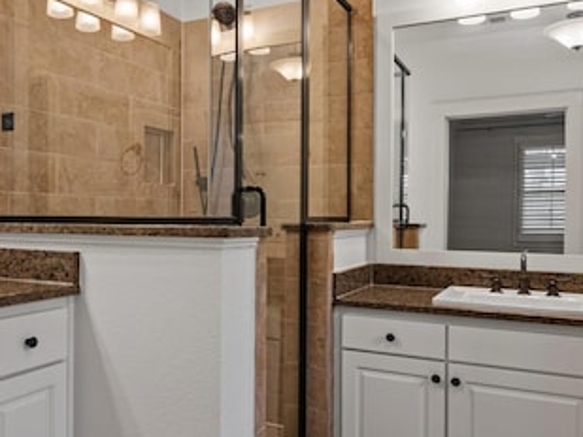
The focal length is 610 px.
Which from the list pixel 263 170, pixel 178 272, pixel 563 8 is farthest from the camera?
pixel 563 8

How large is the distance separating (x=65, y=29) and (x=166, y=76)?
1.51 ft

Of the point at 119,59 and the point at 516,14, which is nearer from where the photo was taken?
the point at 119,59

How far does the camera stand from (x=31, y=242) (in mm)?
1841

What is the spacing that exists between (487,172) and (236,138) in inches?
50.3

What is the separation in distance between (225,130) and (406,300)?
1034 millimetres

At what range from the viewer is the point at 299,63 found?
2411mm

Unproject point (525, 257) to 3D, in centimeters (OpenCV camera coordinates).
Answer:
(93, 16, 265)

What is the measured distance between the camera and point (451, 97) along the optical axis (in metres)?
2.78

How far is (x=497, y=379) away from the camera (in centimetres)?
224

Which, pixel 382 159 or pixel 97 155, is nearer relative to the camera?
pixel 97 155

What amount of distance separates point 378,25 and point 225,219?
5.09ft

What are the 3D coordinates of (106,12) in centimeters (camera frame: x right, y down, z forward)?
(-72, -80, 230)

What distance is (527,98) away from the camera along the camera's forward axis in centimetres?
268

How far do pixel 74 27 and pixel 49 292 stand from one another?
113 cm

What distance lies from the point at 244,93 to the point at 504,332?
121 centimetres

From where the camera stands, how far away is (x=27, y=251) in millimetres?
1823

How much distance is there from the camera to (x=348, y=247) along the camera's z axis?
263 centimetres

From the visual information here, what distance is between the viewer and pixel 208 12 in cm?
203

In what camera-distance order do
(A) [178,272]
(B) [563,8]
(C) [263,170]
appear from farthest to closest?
1. (B) [563,8]
2. (C) [263,170]
3. (A) [178,272]

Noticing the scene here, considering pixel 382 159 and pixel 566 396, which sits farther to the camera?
pixel 382 159

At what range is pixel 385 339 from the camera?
2.39 meters

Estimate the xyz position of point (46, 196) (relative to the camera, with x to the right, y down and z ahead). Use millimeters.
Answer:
(-864, -77, 2044)
